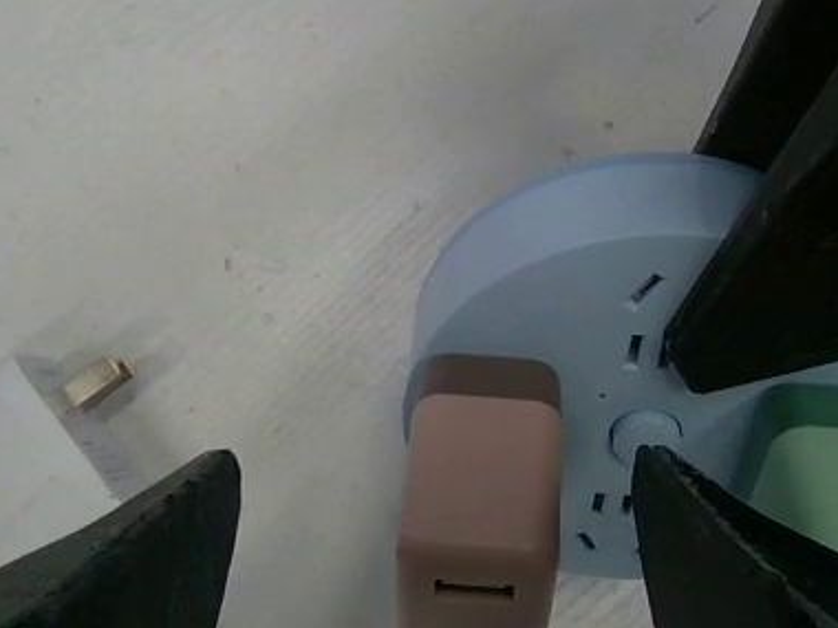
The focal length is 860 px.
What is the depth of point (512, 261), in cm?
15.4
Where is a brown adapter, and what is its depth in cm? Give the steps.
Position in the image: (479, 534)
Edge pixels: (404, 512), (558, 521)
Span in the image = √((558 − 404)² + (521 − 512)²) = 154 px
Physical span ≈ 2.4 cm
Depth = focal length × physical span / span in the image = 860 × 2.4 / 154 = 13.4 cm
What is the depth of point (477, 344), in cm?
16.0
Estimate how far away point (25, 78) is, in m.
0.236
